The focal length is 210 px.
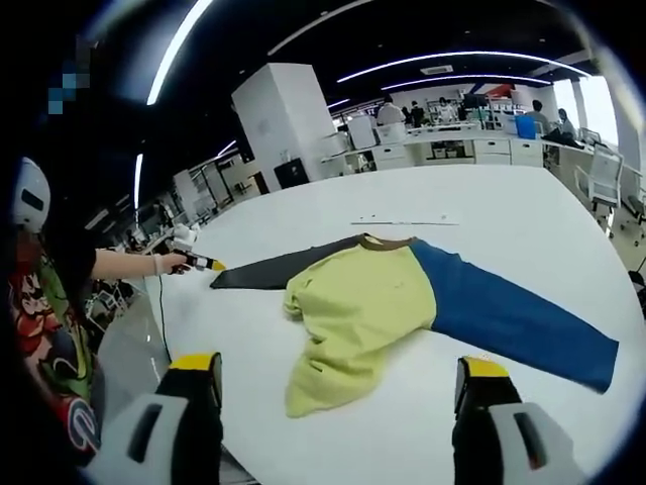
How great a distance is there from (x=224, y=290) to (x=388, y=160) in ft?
7.294

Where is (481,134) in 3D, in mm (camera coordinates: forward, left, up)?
(1604, -1588, 1334)

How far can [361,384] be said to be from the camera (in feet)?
0.670

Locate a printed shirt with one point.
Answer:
[40, 333]

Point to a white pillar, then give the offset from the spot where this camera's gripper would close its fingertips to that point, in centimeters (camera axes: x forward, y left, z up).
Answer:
[278,121], offset (230.8, 80.5, 194.8)

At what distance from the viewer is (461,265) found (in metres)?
0.312

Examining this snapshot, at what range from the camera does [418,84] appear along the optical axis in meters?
4.049

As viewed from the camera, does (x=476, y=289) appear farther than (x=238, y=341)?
No

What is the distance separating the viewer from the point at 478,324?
218mm

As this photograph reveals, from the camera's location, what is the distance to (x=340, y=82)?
3.940 metres

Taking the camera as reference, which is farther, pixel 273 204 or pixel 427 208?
pixel 273 204

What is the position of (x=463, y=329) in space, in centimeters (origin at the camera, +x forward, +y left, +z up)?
(22.4, -16.3, -9.1)

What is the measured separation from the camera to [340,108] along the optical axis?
5.025 metres

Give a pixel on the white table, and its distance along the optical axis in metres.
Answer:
(505, 202), 0.423 metres

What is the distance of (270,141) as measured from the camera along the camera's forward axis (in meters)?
2.692

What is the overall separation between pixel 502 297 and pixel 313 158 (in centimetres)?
293.1

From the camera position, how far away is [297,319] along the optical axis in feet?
1.137

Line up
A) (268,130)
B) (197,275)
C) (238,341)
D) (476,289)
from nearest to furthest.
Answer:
(476,289) → (238,341) → (197,275) → (268,130)

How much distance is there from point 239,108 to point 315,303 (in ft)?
12.054

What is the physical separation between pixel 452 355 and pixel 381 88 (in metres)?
6.437
